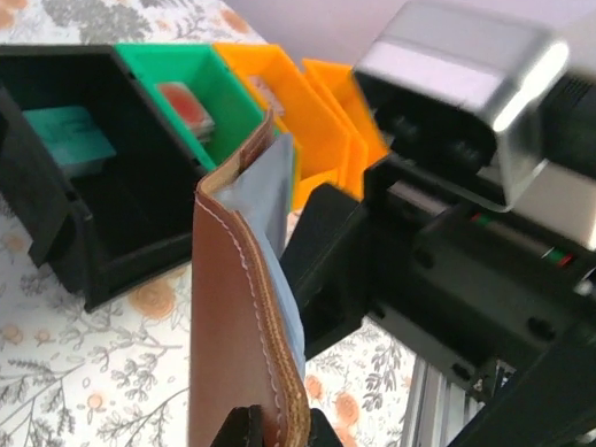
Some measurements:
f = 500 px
Query: Suppose a robot drags the teal credit card at x=76, y=143 a little to the right. Relative to the image, is that away from the centre or toward the centre?
1. away from the centre
2. toward the centre
Result: 2.
Query: For someone facing the lens head-on, which arm, right or left, would have to reach across their body to touch the teal credit card at x=76, y=143?
1. left
2. right
Result: 1.
Query: Suppose someone pokes the black bin at x=103, y=207 so it slides right in the picture; does it go toward the centre or away from the centre of the frame?
1. toward the centre
2. away from the centre
Result: 1.
